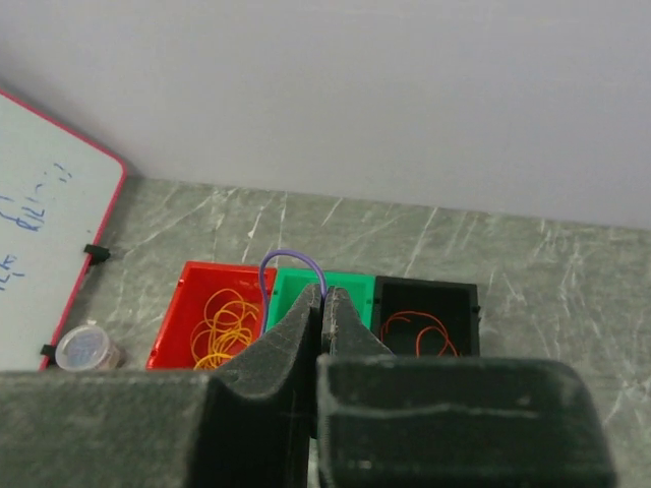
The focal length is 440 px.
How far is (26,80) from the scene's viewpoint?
662 millimetres

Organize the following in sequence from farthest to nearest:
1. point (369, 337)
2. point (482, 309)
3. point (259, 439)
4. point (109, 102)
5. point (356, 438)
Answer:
point (109, 102) → point (482, 309) → point (369, 337) → point (259, 439) → point (356, 438)

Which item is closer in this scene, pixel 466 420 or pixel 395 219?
pixel 466 420

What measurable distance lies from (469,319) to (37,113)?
67.0cm

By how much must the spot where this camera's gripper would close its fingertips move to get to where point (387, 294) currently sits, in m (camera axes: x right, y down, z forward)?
(0.075, 0.044, 0.393)

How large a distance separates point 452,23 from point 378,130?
0.169 m

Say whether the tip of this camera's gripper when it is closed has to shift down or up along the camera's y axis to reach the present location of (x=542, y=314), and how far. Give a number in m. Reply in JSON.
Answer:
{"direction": "down", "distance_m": 0.075}

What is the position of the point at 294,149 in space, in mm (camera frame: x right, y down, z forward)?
(-45, -139, 655)

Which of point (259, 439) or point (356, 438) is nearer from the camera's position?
point (356, 438)

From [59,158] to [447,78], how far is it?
1.840ft

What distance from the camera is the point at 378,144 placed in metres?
0.614

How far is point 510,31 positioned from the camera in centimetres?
44.9

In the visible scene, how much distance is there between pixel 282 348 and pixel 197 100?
60.0 cm

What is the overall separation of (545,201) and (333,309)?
2.010 feet

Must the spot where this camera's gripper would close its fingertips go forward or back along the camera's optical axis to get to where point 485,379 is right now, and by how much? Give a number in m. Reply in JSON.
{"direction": "back", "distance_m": 0.117}

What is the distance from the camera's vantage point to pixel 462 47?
476mm

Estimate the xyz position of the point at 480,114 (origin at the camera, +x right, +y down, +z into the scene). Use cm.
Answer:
(19.4, -16.1, 53.9)

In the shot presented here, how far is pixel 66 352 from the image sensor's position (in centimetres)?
54.3

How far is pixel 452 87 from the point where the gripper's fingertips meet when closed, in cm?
44.8

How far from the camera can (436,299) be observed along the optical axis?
1.768 ft

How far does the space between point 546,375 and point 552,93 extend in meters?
0.554

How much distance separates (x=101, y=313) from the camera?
630 mm

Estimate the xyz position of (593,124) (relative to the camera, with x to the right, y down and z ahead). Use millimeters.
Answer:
(324, -144, 515)

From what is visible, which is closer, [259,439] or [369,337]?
[259,439]

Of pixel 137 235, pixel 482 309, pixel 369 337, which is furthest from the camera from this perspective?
pixel 137 235

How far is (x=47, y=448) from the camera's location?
31 mm

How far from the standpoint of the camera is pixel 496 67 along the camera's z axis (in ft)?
1.593
